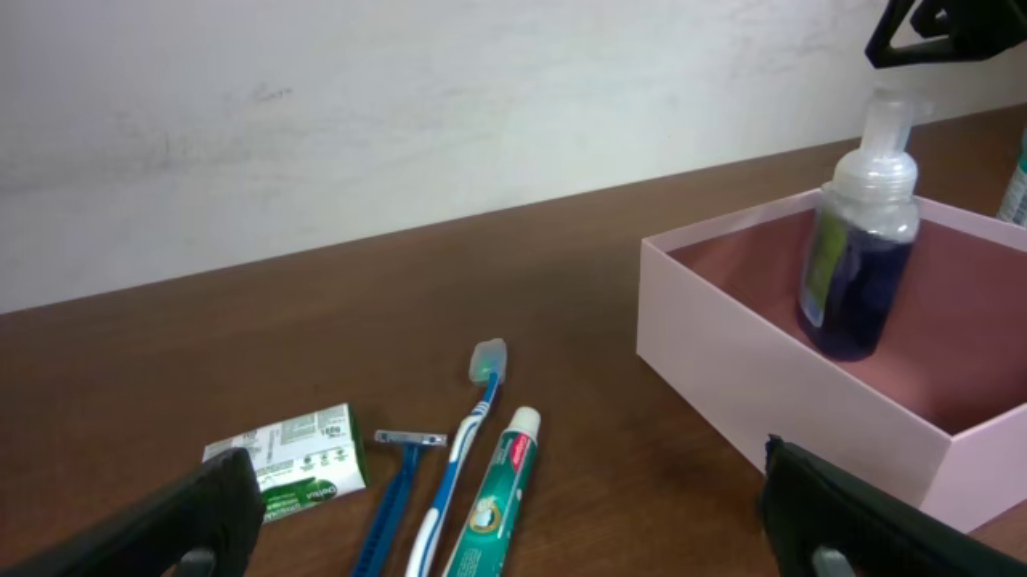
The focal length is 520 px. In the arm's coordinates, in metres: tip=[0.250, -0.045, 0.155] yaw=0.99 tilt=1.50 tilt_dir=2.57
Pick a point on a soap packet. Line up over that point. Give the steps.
Soap packet: at (289, 459)
Where the gripper would land: below the picture
Error right in the picture ≈ -0.139 m
Error up in the picture ≈ 0.135 m
Picture right, in the arm's axes = (cos(yaw), sin(yaw)) = (cos(0.99), sin(0.99)) = (0.549, 0.836)
Picture up, in the arm's axes = (-sin(yaw), cos(yaw)) = (-0.836, 0.549)
Move = error right × picture right + error up × picture up = -0.139 × (0.549, 0.836) + 0.135 × (-0.836, 0.549) = (-0.189, -0.042) m
New position = tip + move = (0.250, -0.045) + (-0.189, -0.042) = (0.061, -0.087) m
Distance to move = √((-0.189)² + (-0.042)²) = 0.194 m
Lined up before the move (within 0.02 m)? 0.194 ≥ 0.02, so no
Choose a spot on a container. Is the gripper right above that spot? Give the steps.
Container: at (755, 399)
Where the gripper would land: below the picture
Error right in the picture ≈ 0.116 m
Error up in the picture ≈ 0.141 m
Picture right, in the arm's axes = (cos(yaw), sin(yaw)) = (cos(0.99), sin(0.99)) = (0.549, 0.836)
Picture up, in the arm's axes = (-sin(yaw), cos(yaw)) = (-0.836, 0.549)
Move = error right × picture right + error up × picture up = 0.116 × (0.549, 0.836) + 0.141 × (-0.836, 0.549) = (-0.054, 0.174) m
New position = tip + move = (0.250, -0.045) + (-0.054, 0.174) = (0.196, 0.129) m
Distance to move = √((-0.054)² + 0.174²) = 0.182 m
Lined up (within 0.02 m)? 0.182 ≥ 0.02, so no
